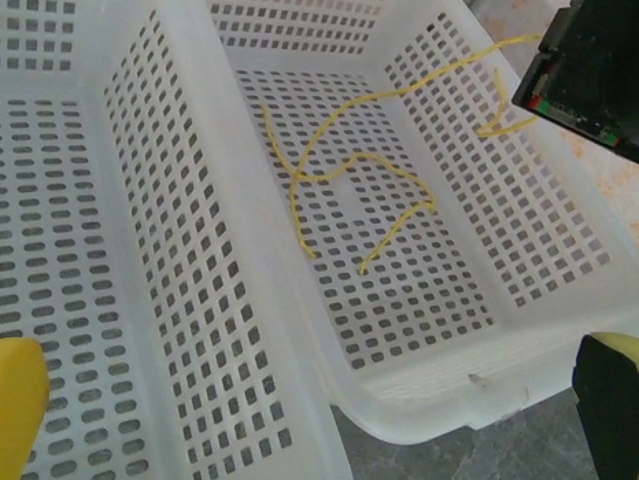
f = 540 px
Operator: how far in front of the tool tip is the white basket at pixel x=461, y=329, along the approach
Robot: 23.2cm.
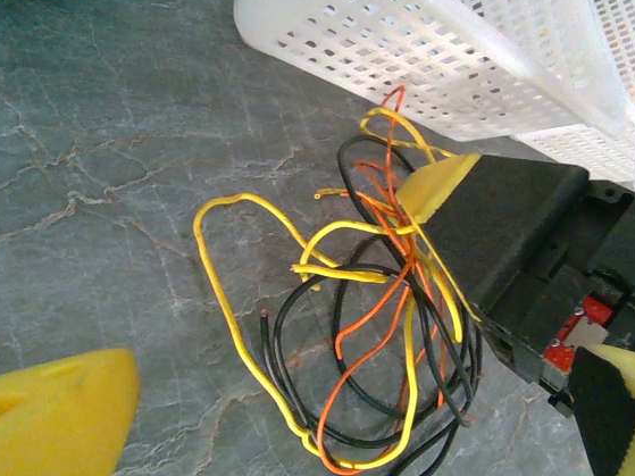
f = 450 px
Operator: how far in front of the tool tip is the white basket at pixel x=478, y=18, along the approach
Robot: 12.4cm.
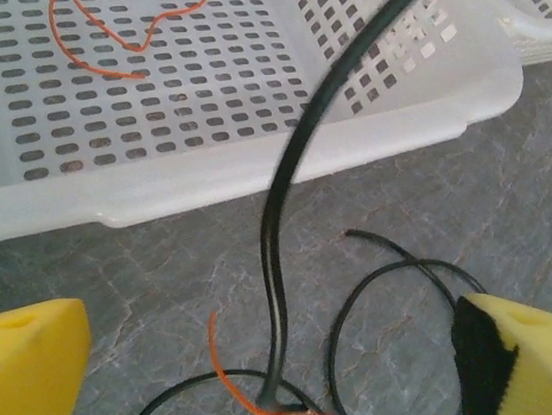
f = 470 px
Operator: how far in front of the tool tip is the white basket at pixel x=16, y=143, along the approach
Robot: 12.6cm.
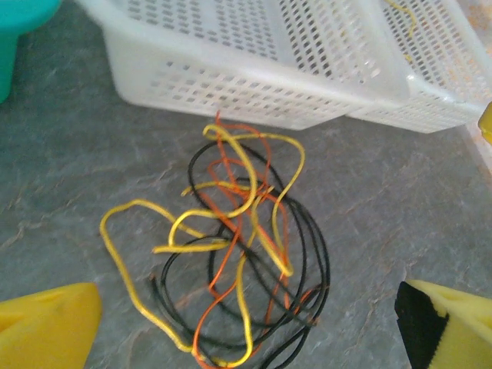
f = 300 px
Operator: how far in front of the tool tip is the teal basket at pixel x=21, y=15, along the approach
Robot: 5.5cm.
